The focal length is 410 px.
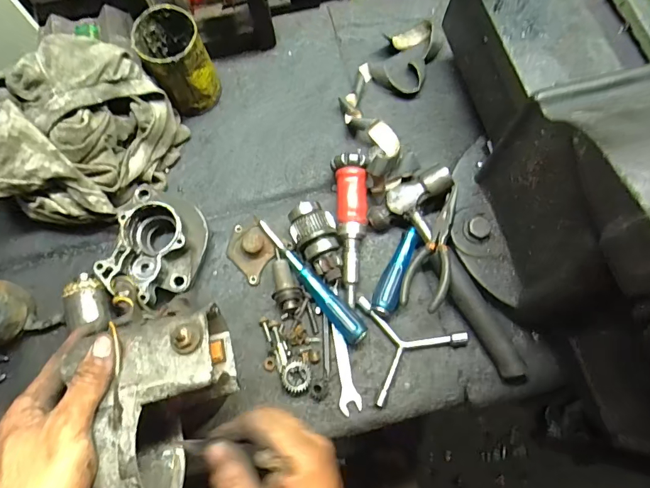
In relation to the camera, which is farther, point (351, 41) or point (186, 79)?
point (351, 41)

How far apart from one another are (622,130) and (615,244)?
7.7 cm

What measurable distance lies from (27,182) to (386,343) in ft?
1.418

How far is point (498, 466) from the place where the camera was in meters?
1.201

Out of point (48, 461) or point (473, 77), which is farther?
point (473, 77)

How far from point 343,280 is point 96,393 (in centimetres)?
27.7

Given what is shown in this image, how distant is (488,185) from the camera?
47.2 cm

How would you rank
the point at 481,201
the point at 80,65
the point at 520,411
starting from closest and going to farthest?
the point at 80,65
the point at 481,201
the point at 520,411

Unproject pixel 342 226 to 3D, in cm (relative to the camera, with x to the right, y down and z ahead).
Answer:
(2.1, -2.1, 49.1)

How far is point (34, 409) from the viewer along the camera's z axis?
0.281m

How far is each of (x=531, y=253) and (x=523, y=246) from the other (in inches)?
0.48

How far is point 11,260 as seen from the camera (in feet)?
1.702

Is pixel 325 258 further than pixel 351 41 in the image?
No

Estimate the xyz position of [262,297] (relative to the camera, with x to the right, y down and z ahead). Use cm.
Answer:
(-7.5, 6.5, 49.9)

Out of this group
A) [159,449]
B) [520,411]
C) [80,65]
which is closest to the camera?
[159,449]

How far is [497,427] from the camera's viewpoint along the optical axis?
4.000 ft

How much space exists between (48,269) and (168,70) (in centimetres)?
29.2

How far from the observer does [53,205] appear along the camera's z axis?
1.553 feet

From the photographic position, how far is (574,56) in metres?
0.410

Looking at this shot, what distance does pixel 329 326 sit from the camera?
0.478 m

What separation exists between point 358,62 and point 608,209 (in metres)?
0.428

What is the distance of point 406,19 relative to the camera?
62.2 cm

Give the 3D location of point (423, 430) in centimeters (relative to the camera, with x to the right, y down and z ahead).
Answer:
(29.2, 55.4, 122.8)
